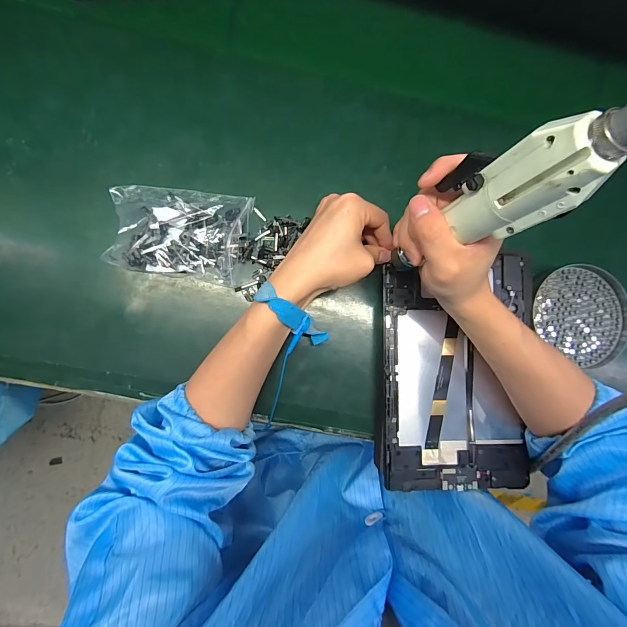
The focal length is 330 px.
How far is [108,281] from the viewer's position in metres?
0.35

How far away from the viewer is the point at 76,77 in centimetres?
35.3

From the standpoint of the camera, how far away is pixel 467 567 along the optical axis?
0.29m

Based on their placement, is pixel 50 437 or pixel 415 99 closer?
pixel 415 99

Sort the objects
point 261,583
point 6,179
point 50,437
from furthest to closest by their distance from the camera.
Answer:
1. point 50,437
2. point 6,179
3. point 261,583

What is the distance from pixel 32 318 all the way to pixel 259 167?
11.27 inches

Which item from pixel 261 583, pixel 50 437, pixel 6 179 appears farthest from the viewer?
pixel 50 437

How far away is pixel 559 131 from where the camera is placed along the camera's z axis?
154 millimetres

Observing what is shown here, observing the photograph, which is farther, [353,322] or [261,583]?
[353,322]

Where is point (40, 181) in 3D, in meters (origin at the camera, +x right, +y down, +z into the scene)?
(-0.285, -0.137, 0.347)

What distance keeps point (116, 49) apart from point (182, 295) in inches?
10.83

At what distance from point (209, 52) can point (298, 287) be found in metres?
0.30

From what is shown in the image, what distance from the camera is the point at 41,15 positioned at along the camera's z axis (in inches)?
14.11

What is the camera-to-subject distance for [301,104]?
14.68 inches

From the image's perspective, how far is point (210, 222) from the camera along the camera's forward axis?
0.34 metres

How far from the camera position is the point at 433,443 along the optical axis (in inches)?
13.35

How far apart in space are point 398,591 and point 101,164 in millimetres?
478

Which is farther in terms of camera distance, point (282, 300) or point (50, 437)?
point (50, 437)

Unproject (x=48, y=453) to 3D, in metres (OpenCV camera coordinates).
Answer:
(-0.809, 0.426, 1.016)

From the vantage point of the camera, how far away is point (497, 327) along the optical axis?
0.28m

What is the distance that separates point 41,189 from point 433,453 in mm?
487

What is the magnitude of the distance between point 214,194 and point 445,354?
0.973ft

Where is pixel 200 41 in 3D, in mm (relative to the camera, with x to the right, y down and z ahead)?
(-125, -300, 368)
